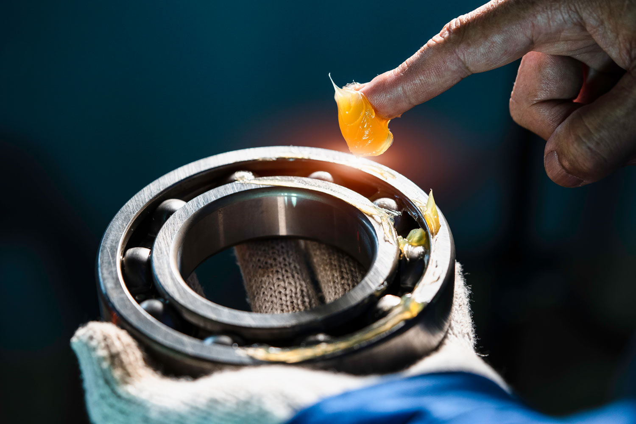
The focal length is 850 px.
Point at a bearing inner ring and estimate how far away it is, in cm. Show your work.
Location: (273, 220)
Edges: (151, 258), (395, 235)
Apparent span = √((395 − 151)² + (258 − 235)²) = 245 px
Actual span ≈ 8.5 cm
Depth = focal length × actual span ÷ apparent span = 850 × 8.5 ÷ 245 = 29.5 cm
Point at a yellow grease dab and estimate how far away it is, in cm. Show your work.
Location: (361, 123)
Edges: (329, 73), (381, 154)
Apparent span = √((381 − 329)² + (154 − 73)²) = 96 px
Actual span ≈ 3.6 cm
Depth = focal length × actual span ÷ apparent span = 850 × 3.6 ÷ 96 = 31.9 cm
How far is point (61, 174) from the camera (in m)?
0.462
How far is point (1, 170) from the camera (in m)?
0.448
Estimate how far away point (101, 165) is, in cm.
46.7
